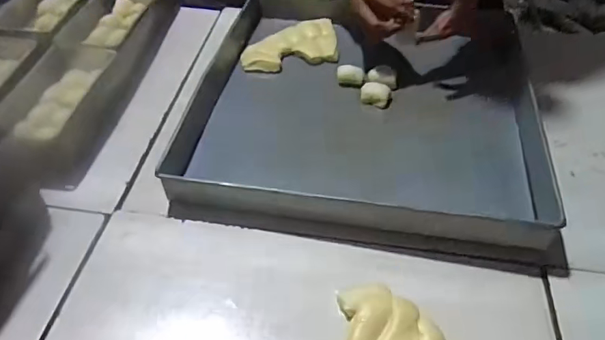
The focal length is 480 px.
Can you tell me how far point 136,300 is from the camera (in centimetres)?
49.0

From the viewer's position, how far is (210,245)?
1.770ft

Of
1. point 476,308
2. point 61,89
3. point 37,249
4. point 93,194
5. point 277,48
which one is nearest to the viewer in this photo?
point 476,308

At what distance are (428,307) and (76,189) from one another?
0.44 meters

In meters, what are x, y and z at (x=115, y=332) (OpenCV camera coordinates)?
(-0.184, 0.159, 0.468)

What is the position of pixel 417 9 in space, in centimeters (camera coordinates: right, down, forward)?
(16.7, -23.2, 69.3)

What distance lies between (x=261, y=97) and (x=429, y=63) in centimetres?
26.2

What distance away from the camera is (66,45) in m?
0.73

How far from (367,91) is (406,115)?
2.80 inches

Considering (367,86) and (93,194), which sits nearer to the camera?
(93,194)

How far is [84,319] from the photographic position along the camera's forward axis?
47.6 cm

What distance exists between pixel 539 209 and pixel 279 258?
1.033ft

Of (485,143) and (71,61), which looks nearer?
(485,143)

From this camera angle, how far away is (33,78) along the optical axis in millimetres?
677

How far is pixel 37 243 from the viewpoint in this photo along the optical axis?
1.750 feet

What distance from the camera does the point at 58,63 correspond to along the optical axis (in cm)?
70.8

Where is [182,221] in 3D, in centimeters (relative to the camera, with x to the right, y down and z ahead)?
(-14.2, 6.1, 56.5)

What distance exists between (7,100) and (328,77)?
0.45 m

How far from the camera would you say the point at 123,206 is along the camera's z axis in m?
0.58

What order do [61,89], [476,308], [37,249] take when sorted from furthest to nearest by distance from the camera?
[61,89], [37,249], [476,308]

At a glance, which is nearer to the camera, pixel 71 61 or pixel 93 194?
pixel 93 194

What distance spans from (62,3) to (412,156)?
26.82 inches

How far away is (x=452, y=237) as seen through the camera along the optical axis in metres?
0.55
